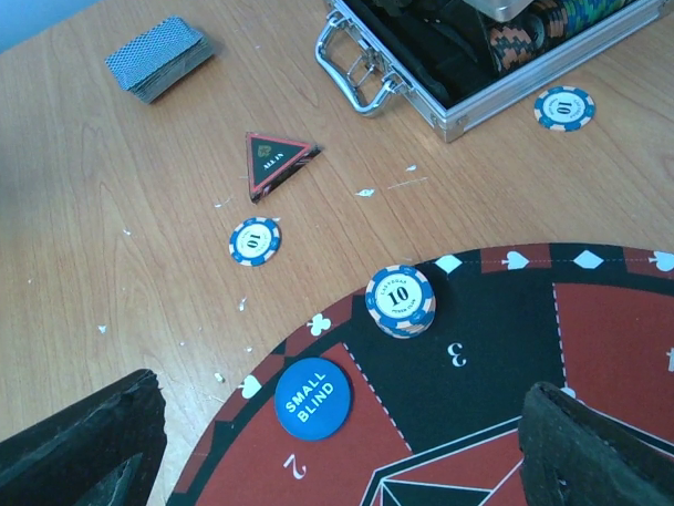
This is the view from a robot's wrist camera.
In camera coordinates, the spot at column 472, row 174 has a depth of 30.9 centimeters.
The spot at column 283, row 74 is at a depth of 39.3 centimeters.
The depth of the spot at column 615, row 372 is 23.7 centimeters.
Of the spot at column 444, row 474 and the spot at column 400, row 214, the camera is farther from the spot at column 400, row 214.
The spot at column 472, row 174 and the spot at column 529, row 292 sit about 9.5 centimeters from each other.
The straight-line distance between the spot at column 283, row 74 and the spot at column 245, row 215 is 14.6 centimeters.
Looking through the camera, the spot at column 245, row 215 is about 34.0 centimeters away.
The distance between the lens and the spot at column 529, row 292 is 26.5 centimeters.
